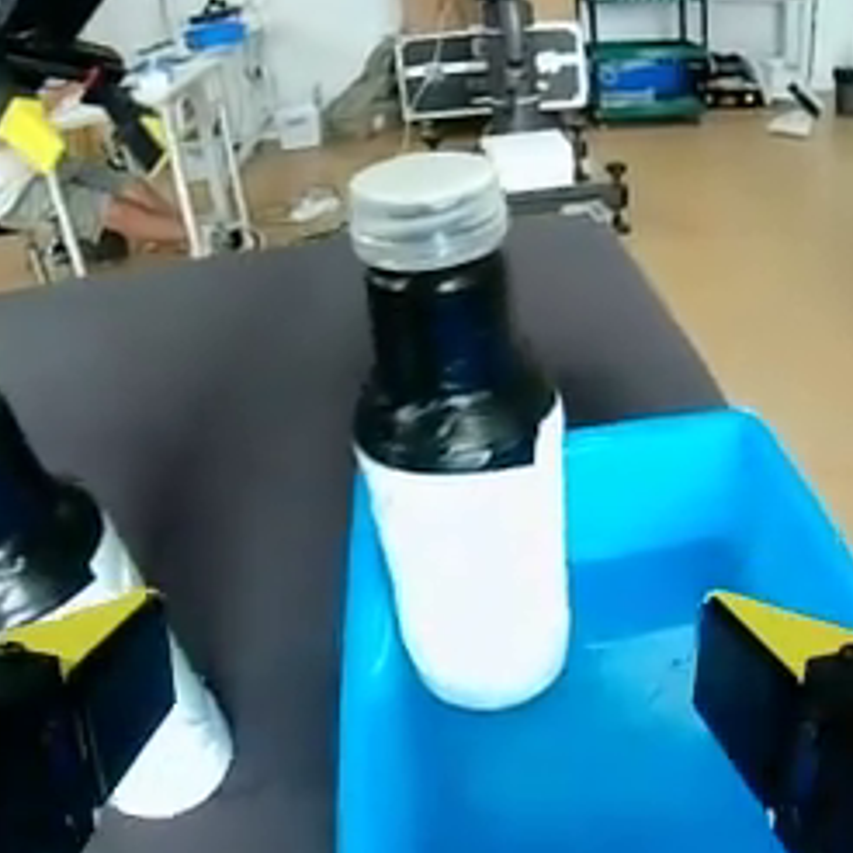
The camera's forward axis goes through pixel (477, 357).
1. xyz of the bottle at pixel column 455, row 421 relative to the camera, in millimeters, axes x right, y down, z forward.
(-2, 19, 196)
